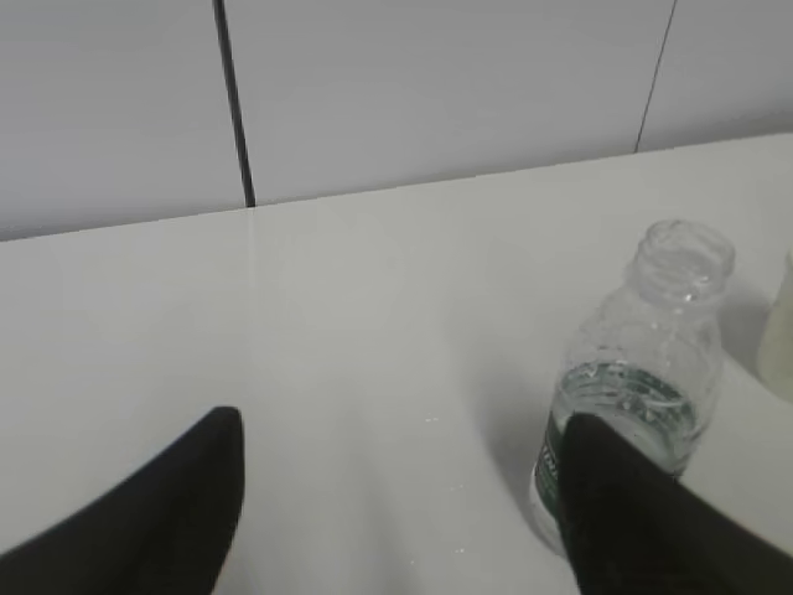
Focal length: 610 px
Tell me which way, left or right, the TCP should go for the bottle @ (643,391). Right
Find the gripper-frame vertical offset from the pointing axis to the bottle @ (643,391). Down 4.4 cm
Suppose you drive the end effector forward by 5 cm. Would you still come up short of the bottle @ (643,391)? Yes
